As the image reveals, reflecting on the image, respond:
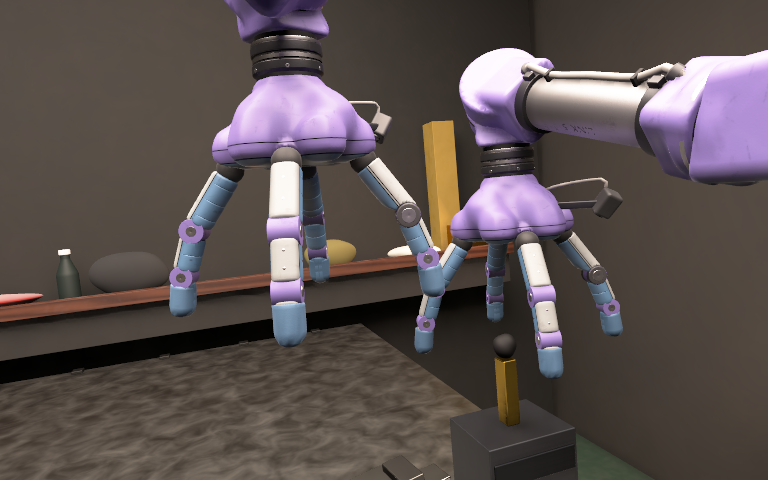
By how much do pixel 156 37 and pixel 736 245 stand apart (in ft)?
6.968

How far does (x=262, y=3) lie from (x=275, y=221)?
6.32 inches

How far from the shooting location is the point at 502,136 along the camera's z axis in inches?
21.77

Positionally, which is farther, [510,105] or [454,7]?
[454,7]

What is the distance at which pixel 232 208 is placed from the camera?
2.002 metres

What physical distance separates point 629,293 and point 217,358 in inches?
62.81

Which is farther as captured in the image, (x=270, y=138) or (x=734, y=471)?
(x=734, y=471)

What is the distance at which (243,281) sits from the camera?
66.12 inches

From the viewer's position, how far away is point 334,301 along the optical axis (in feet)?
5.990

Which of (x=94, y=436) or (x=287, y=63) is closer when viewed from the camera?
(x=287, y=63)

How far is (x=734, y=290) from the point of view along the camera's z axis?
1649mm

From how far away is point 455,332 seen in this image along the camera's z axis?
2353 mm

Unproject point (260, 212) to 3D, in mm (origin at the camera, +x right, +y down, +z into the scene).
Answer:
(-493, -110, 2038)

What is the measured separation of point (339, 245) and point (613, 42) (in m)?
1.337

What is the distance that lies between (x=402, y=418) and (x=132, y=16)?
1.724 m

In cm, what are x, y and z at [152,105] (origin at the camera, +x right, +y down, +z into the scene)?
(-85.8, -49.9, 189.0)

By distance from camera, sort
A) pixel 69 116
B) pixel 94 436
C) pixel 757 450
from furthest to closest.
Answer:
1. pixel 69 116
2. pixel 757 450
3. pixel 94 436

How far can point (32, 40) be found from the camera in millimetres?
1757

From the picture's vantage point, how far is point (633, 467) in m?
2.149

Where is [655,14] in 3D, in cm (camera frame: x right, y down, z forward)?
(96.5, -80.2, 181.3)

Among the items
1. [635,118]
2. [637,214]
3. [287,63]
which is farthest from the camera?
[637,214]

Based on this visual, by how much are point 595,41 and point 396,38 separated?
82.2cm

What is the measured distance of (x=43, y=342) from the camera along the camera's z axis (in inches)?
60.43
